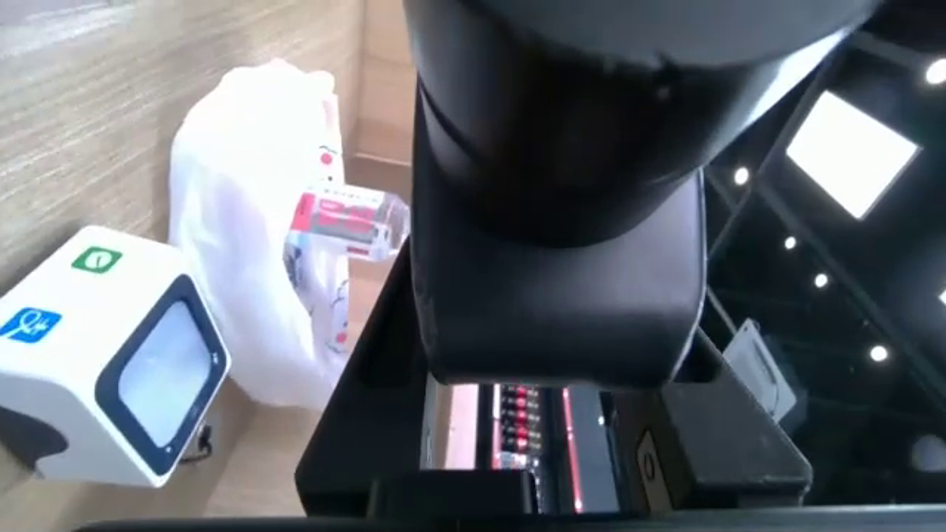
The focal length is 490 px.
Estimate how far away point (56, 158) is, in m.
0.24
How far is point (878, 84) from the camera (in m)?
2.79
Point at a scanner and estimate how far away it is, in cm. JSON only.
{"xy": [113, 362], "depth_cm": 22.0}
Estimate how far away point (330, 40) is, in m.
0.66
